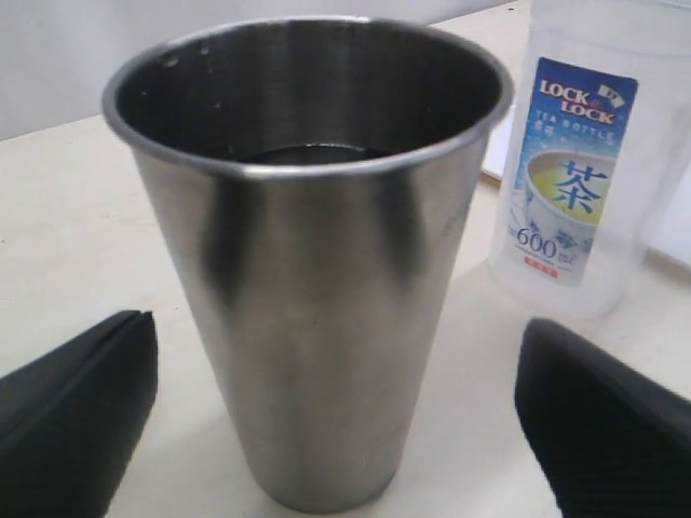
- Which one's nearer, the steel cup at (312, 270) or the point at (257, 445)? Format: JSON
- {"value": "steel cup at (312, 270)"}
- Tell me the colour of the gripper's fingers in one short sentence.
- The gripper's fingers are black.
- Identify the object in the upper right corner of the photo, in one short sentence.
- It is a clear plastic Lock & Lock tea bottle.
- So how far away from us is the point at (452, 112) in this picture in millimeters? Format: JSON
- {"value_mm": 141}
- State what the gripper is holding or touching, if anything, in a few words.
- Nothing
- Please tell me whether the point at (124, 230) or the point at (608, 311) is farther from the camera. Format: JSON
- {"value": "point at (124, 230)"}
